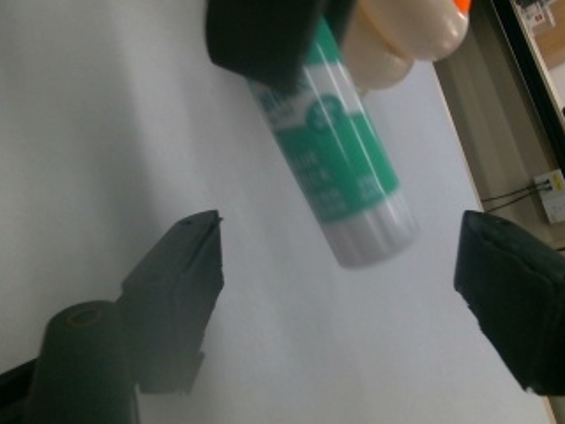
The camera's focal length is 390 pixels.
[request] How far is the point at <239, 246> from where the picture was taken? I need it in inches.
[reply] Estimated at 6.6in.
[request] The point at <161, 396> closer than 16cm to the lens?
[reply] Yep
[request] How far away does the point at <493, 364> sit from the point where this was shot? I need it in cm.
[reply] It's 32.0cm away.
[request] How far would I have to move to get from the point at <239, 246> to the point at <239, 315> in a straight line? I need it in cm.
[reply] Roughly 2.9cm in a straight line.
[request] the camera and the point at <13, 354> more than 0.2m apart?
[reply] Nope
